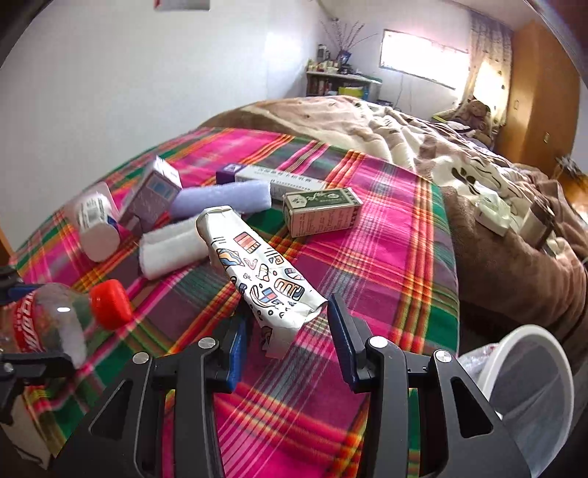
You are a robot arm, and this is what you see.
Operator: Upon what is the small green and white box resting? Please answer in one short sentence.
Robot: The small green and white box is resting on a multicoloured plaid cloth.
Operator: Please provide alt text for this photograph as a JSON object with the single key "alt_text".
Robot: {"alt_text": "A black robotic gripper in a bedroom, in front of a plaid-covered surface with assorted boxes and bottles, with a bed and a bright window in the background."}
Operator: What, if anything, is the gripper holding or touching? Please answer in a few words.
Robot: A crumpled white patterned packet
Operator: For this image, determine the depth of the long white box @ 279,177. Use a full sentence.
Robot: The depth of the long white box @ 279,177 is 0.258 metres.
